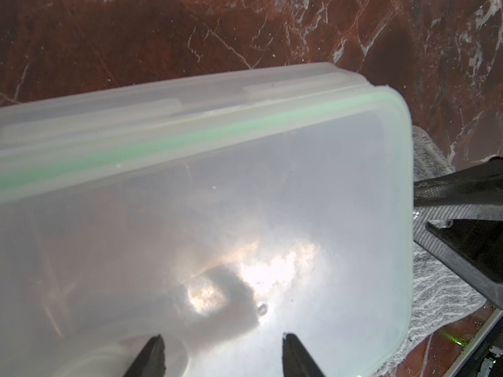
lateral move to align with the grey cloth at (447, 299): 0.259 meters right
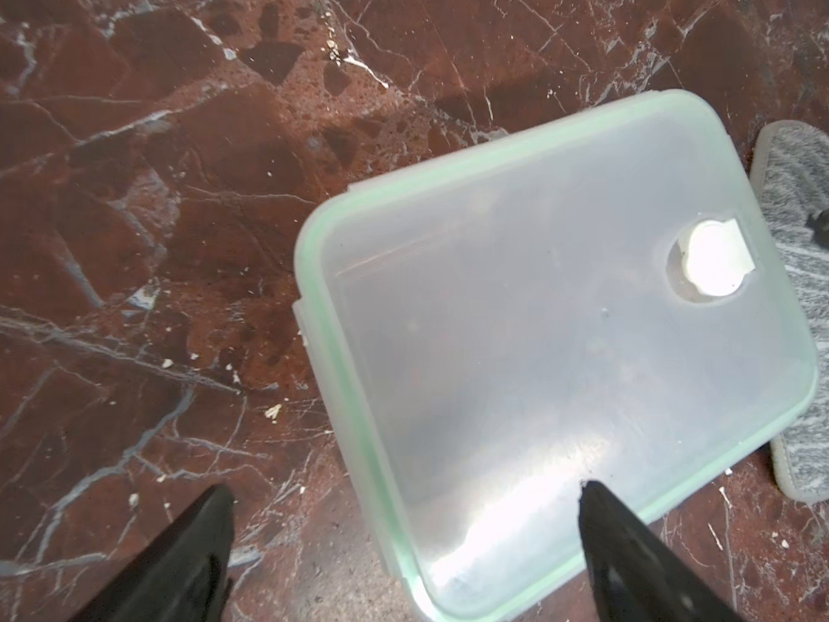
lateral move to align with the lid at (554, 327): 0.053 meters right
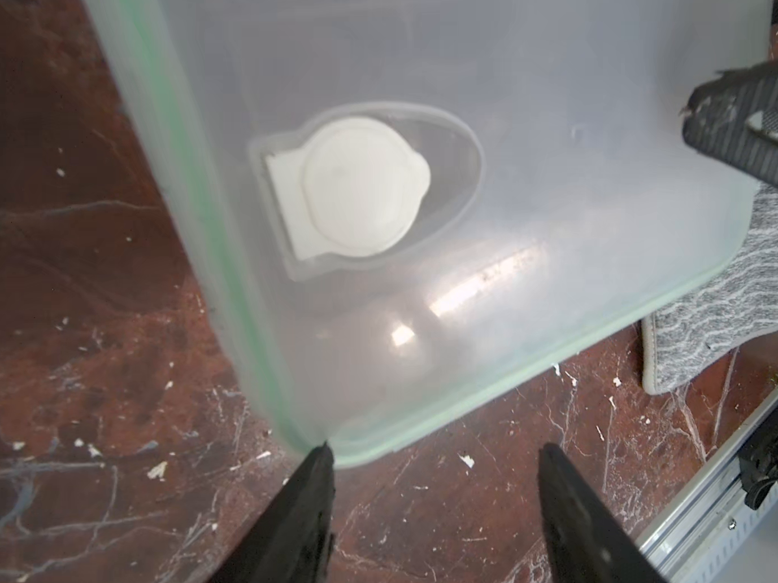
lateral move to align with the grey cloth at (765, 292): 0.266 meters right
